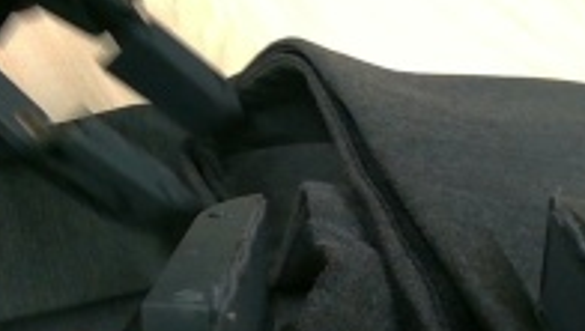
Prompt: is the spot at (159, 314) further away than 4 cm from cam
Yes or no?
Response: Yes

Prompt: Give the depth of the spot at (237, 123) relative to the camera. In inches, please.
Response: ~8.5 in

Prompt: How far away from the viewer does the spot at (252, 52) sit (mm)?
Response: ~296 mm

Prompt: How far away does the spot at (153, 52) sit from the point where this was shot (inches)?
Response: ~8.0 in

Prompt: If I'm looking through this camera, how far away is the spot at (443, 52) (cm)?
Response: ~29.6 cm

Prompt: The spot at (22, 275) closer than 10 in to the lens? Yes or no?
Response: Yes

